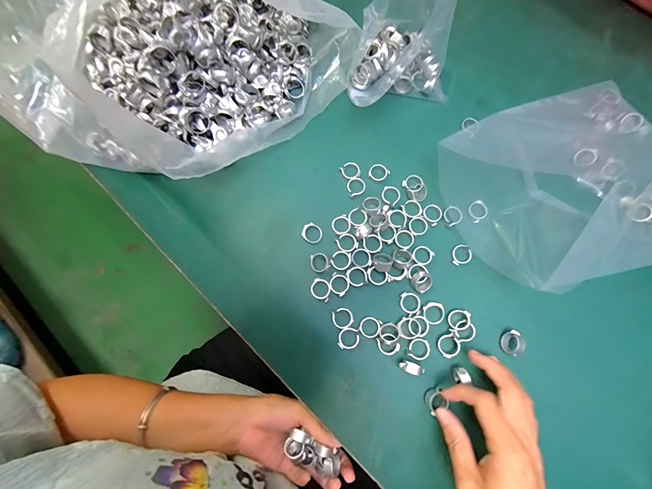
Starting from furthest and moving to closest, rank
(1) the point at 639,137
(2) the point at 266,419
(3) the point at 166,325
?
(3) the point at 166,325
(1) the point at 639,137
(2) the point at 266,419

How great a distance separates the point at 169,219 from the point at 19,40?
0.906ft

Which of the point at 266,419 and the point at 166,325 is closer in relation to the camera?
the point at 266,419

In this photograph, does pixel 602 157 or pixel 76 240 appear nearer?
pixel 602 157

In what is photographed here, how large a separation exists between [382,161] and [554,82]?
0.251 meters

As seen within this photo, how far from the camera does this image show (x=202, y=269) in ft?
1.102

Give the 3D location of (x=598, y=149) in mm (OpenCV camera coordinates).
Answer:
(317, -111, 350)

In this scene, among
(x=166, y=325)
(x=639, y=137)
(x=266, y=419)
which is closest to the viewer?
(x=266, y=419)

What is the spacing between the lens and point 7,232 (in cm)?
114.5

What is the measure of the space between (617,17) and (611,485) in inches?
22.15

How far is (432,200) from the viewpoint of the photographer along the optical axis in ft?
1.115

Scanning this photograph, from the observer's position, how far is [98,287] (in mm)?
1073

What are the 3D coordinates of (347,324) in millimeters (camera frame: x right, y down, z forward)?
(22, 83, 309)

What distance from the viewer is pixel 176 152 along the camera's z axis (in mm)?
329

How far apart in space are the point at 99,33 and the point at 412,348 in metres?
0.478

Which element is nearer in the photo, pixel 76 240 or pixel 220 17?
pixel 220 17

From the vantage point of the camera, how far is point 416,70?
0.371 m

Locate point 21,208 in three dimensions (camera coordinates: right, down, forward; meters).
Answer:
(-1.161, -0.137, 1.145)

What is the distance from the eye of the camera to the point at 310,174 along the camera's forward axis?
0.350 metres

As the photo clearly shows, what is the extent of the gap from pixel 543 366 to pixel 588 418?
0.063m

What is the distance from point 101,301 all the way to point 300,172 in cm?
109.4

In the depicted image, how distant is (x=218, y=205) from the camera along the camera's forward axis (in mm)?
348

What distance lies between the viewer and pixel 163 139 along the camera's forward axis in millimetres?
331
